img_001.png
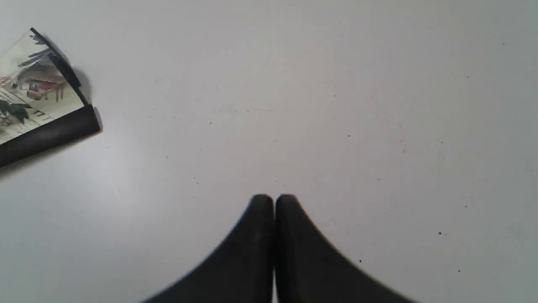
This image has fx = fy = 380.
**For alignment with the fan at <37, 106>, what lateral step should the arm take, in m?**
0.235 meters to the left.

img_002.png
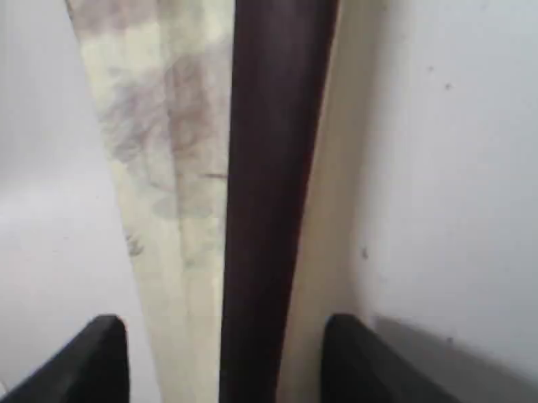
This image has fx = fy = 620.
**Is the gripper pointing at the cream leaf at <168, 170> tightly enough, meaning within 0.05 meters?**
Yes.

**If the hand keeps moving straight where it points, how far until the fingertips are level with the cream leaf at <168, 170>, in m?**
0.026 meters.

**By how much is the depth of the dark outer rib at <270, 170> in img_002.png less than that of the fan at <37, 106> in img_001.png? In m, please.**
0.274 meters.

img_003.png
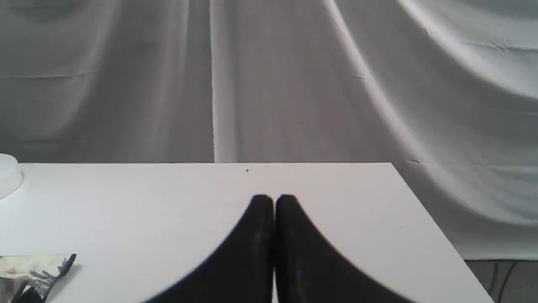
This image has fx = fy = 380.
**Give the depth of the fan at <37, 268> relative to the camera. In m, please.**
0.428 meters.

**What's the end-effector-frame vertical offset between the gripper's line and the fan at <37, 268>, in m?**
0.220 meters down.

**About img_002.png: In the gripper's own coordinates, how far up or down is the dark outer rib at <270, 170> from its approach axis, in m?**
0.038 meters up.

